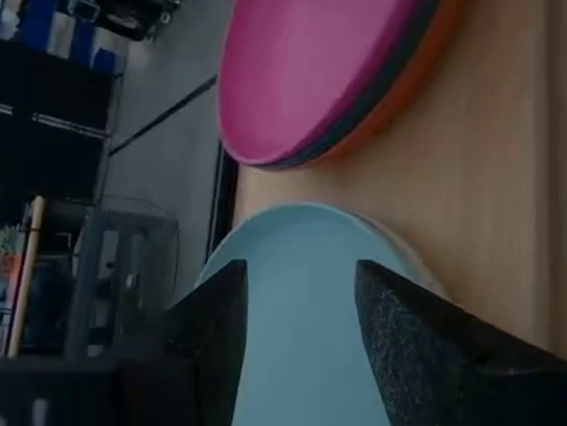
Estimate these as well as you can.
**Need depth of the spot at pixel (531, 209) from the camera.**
14.3 cm

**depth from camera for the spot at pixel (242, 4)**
29.8 cm

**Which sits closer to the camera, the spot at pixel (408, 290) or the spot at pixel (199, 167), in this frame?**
the spot at pixel (408, 290)

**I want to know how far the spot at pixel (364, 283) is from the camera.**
10.0 cm

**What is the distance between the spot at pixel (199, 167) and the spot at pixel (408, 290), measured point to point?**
231.1 cm

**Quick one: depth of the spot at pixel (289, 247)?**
22.8 cm

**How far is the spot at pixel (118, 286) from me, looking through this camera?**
218.8 cm

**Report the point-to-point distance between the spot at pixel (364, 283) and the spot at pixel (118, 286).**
230.2 cm

